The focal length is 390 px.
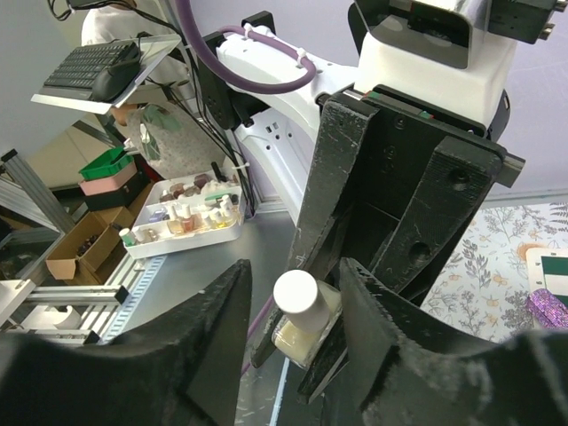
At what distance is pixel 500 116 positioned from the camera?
21.8 centimetres

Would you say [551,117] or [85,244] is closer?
[551,117]

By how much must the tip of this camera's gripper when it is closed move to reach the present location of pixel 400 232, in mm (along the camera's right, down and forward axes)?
(42, -12, 2)

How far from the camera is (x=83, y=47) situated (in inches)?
34.28

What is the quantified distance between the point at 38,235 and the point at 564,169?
9.087ft

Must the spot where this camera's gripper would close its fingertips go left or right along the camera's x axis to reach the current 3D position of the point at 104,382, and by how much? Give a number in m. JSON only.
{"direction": "left", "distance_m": 0.024}

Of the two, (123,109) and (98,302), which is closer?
(98,302)

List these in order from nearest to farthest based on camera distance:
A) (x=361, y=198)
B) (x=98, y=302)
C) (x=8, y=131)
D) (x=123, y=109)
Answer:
1. (x=361, y=198)
2. (x=98, y=302)
3. (x=123, y=109)
4. (x=8, y=131)

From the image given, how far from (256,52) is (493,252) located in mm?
489

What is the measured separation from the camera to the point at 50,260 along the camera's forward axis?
209.2 cm

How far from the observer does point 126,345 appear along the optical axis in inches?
2.58

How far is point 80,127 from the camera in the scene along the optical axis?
2752 millimetres

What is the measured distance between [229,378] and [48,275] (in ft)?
8.052

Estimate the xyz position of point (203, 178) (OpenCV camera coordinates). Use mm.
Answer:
(-210, -89, 1017)

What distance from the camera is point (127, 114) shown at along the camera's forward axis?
99.7 cm

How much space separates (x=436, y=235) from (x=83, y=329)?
0.787 meters

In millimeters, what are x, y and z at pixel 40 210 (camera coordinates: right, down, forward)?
(-1389, -12, 2223)

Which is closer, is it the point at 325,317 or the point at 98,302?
the point at 325,317

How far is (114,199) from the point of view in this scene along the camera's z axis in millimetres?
2346

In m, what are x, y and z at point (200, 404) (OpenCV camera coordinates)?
(-0.015, 0.034, 0.067)

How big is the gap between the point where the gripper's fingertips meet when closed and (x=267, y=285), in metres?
0.565

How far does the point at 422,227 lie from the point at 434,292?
0.490 m

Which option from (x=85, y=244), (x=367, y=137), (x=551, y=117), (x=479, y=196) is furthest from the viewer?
(x=85, y=244)

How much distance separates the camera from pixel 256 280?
0.723 metres

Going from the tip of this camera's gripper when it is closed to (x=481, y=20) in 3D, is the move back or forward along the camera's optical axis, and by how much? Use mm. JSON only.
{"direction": "back", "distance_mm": 32}

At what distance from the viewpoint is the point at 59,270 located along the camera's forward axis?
2.070 metres

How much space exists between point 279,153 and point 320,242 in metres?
0.336
